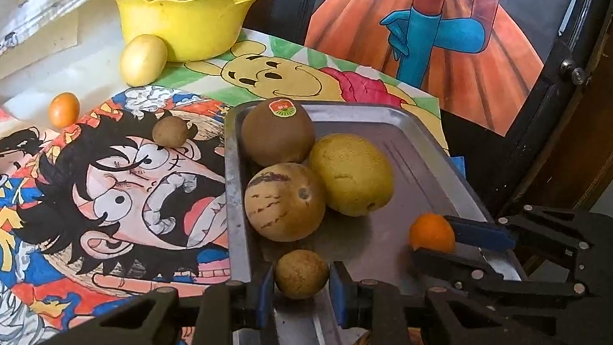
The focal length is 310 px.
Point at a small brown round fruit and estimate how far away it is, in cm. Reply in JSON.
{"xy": [302, 273], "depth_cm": 14.0}
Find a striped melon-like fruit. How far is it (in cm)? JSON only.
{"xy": [284, 201], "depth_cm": 17.5}
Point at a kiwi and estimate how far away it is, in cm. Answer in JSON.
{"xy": [277, 132], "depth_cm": 22.3}
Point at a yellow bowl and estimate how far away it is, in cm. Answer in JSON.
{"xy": [180, 20], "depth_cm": 29.9}
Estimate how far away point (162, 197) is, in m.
0.203
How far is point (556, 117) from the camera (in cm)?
64.3
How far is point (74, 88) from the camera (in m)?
0.284
